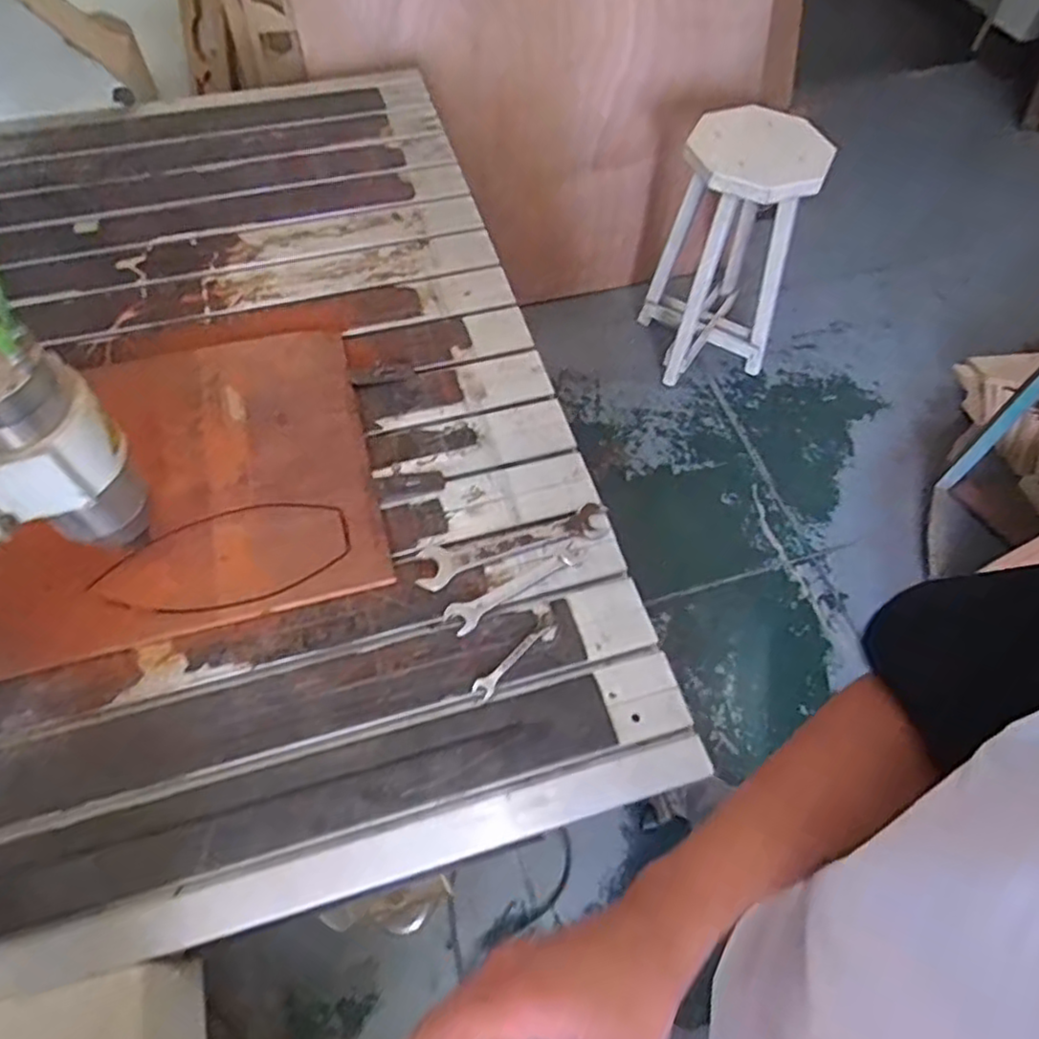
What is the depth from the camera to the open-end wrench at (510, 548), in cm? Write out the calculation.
Edge pixels: (415, 581), (608, 519)
Actual span parallel to the image plane ≈ 25.7 cm
Apparent span = √((608 − 415)² + (581 − 519)²) = 203 px
Focal length ≈ 680 px
Distance = focal length × actual span ÷ apparent span = 680 × 25.7 ÷ 203 = 86.1 cm
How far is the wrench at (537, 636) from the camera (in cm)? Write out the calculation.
Edge pixels: (476, 695), (553, 623)
Actual span parallel to the image plane ≈ 12.2 cm
Apparent span = √((553 − 476)² + (695 − 623)²) = 105 px
Distance = focal length × actual span ÷ apparent span = 680 × 12.2 ÷ 105 = 79.0 cm
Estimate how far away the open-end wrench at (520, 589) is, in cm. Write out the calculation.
Edge pixels: (456, 620), (579, 541)
Actual span parallel to the image plane ≈ 18.0 cm
Apparent span = √((579 − 456)² + (620 − 541)²) = 146 px
Distance = focal length × actual span ÷ apparent span = 680 × 18.0 ÷ 146 = 83.8 cm
